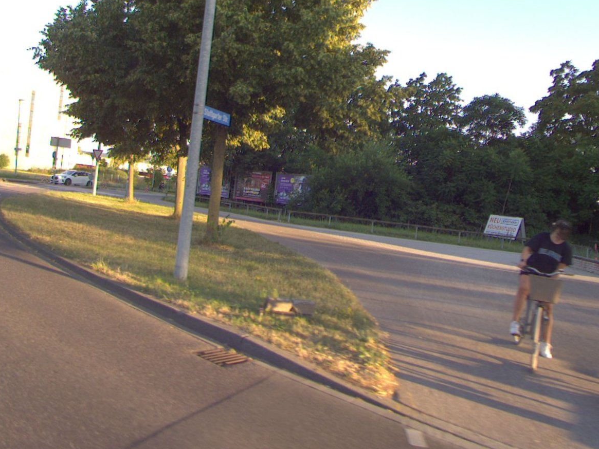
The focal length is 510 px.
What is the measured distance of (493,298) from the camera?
10344mm

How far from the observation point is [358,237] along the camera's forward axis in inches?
981

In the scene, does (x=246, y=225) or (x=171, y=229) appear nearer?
(x=171, y=229)

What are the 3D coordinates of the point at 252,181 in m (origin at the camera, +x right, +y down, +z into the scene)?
(-4.15, -3.78, 45.67)

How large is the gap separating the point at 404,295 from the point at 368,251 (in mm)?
8339

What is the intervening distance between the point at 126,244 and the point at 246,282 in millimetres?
4239

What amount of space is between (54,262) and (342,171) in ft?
99.4

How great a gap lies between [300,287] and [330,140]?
497 cm

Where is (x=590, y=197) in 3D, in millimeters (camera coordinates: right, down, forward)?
(22252, -1981, 37817)

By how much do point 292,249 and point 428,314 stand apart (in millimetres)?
8108

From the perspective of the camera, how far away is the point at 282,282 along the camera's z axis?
9488mm

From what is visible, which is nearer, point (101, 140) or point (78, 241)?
point (78, 241)

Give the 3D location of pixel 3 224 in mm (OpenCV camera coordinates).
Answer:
(-7208, 1, 12746)

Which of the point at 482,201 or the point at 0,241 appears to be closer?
the point at 0,241

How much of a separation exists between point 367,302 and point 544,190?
36277 millimetres

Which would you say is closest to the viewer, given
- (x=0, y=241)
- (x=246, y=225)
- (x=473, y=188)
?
(x=0, y=241)

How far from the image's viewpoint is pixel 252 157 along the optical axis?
144 feet

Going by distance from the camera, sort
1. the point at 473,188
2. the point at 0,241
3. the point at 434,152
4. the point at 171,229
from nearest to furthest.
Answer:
1. the point at 0,241
2. the point at 171,229
3. the point at 473,188
4. the point at 434,152

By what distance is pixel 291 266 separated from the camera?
1175 centimetres

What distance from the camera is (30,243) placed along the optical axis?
1020cm

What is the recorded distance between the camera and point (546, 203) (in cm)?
3992

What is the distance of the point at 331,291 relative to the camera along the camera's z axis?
9003mm

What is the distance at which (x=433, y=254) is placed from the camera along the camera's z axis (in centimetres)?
2079
